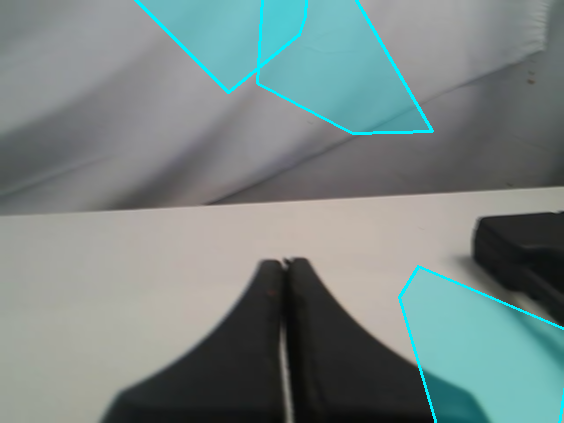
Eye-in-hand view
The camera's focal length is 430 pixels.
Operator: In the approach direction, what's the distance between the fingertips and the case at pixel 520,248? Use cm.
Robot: 31.5
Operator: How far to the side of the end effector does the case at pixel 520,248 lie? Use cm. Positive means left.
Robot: -25.3
